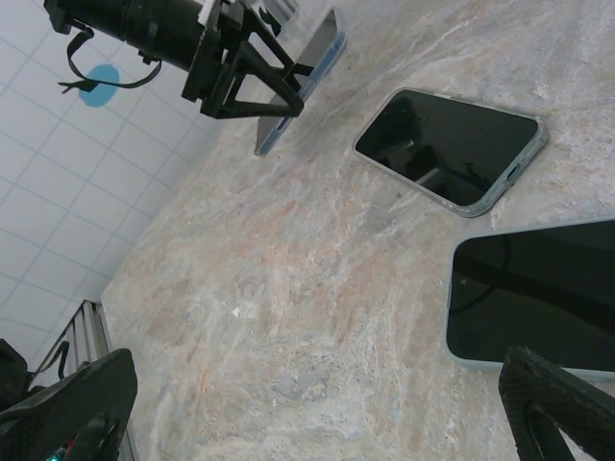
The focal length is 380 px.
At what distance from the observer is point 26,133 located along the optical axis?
0.620 meters

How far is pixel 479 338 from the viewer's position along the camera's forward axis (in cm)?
18.4

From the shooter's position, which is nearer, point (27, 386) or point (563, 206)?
point (563, 206)

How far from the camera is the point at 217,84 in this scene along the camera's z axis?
31.0cm

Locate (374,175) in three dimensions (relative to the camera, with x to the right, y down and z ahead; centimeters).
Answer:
(5.4, -4.8, 32.3)

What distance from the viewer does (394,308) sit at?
0.791 feet

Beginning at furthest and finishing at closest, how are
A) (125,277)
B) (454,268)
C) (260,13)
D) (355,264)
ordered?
(260,13), (125,277), (355,264), (454,268)

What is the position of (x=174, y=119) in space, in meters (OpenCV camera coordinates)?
(-0.271, -0.221, 0.742)

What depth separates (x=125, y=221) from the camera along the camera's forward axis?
735mm

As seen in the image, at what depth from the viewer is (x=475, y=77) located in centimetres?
29.9

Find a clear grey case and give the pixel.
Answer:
(452, 144)

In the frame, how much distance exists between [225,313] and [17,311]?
1.764 ft

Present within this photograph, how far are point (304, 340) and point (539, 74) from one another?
0.251m

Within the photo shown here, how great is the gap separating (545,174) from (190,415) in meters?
0.331

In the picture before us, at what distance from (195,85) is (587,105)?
279 millimetres

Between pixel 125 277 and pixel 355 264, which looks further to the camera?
pixel 125 277

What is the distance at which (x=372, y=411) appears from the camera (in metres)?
0.217

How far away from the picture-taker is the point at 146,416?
0.377 m
